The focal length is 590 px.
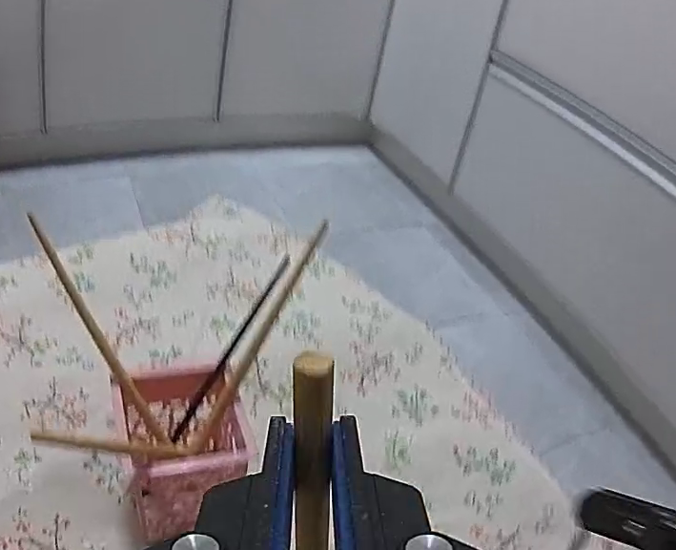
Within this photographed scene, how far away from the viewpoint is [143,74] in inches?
46.35

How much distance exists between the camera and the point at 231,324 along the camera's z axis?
0.527 meters

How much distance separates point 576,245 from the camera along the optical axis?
95.3cm

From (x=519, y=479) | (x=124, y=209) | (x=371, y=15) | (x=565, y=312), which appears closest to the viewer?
(x=519, y=479)

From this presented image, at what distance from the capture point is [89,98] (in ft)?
3.788

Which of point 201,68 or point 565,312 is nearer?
point 565,312

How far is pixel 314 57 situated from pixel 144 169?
0.476 m

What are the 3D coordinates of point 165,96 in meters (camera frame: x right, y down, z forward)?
(-0.384, -0.401, 1.238)

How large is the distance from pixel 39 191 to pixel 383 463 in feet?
3.284

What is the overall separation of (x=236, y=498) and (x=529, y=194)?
1.027 metres

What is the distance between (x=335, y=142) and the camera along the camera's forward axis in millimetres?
1520

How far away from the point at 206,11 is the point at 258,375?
95.2 centimetres

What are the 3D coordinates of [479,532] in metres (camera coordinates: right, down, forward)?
(0.108, 0.193, 0.406)

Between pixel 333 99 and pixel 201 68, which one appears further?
pixel 333 99

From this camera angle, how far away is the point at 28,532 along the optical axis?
1.089 feet

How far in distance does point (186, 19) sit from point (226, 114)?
0.260 metres

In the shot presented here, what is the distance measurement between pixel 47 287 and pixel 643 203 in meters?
0.811

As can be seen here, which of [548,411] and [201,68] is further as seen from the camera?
[201,68]

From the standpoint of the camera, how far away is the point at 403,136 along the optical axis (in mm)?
1373

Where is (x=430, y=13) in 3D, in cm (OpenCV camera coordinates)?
(20.8, -57.7, 120.1)

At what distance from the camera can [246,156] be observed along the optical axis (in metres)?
1.395

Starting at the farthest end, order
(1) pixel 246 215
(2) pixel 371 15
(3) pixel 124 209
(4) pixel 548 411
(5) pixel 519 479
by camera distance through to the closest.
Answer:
(2) pixel 371 15 > (3) pixel 124 209 > (4) pixel 548 411 > (1) pixel 246 215 > (5) pixel 519 479

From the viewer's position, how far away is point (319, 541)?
121 mm
